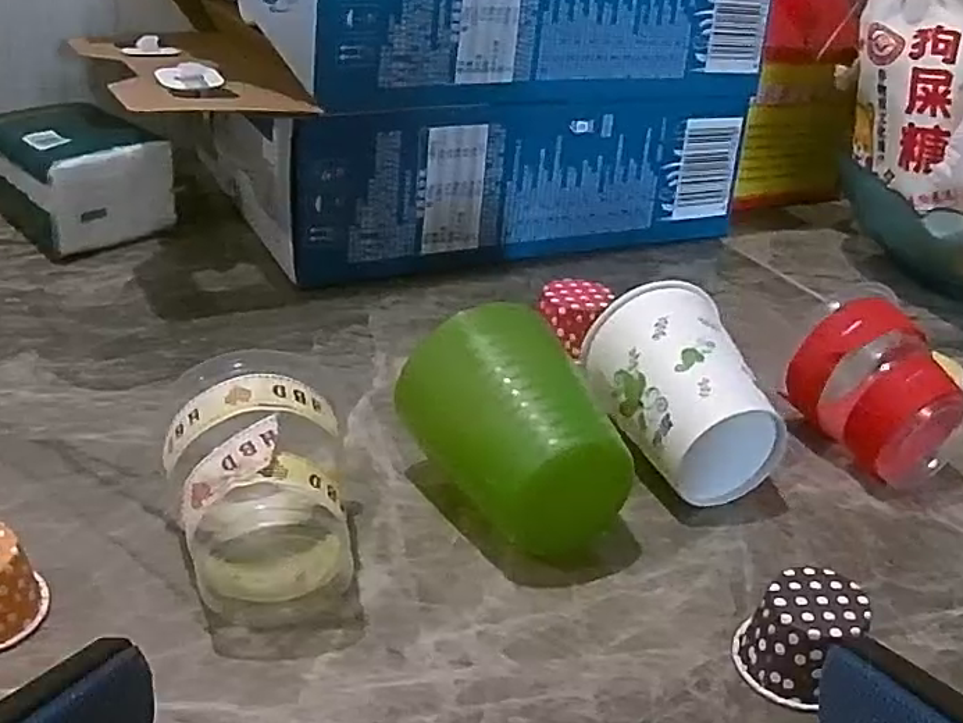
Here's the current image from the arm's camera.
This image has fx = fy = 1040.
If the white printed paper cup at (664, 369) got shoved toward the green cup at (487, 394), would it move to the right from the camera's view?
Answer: no
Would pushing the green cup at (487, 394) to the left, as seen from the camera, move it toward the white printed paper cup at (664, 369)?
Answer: no
